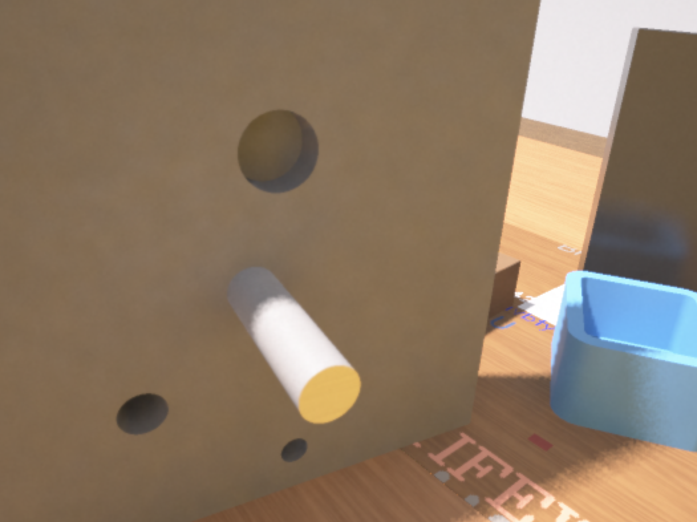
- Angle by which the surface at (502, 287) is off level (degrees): 90
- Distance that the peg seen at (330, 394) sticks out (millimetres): 57
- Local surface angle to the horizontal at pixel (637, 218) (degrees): 90
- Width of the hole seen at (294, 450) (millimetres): 10
